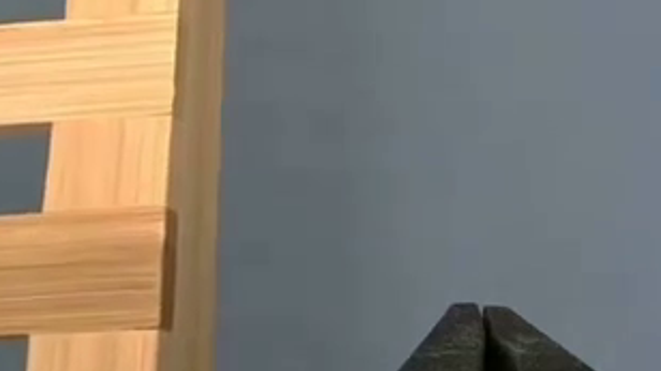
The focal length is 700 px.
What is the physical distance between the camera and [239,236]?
27.8cm

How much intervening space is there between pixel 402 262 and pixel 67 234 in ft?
0.585

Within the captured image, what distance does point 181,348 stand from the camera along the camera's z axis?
0.098m

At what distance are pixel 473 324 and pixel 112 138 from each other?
0.184 feet

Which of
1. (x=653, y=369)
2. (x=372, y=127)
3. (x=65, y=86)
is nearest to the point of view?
(x=65, y=86)

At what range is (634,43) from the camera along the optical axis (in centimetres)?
27.4

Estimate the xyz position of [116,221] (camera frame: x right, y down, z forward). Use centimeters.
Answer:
(-2.8, 0.5, 9.7)

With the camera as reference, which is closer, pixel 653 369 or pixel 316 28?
pixel 653 369

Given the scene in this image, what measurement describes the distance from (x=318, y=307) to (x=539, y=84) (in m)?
0.125

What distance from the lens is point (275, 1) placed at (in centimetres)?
30.6

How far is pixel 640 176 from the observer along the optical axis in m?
0.258

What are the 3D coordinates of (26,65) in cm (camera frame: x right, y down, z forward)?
(-4.3, -1.7, 10.7)

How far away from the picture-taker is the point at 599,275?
0.821 feet

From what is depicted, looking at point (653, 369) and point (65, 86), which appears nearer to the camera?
point (65, 86)

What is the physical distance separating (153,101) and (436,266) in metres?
0.177

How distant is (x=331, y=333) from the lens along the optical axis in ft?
0.853

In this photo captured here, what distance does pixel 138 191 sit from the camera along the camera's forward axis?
0.323 feet

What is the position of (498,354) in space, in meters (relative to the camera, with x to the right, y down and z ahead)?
(0.021, 0.021, 0.082)

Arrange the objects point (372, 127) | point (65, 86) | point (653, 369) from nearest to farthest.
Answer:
1. point (65, 86)
2. point (653, 369)
3. point (372, 127)

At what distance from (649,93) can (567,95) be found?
0.108 feet

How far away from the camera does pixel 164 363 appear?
0.305 ft

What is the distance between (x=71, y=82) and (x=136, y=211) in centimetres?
2.3
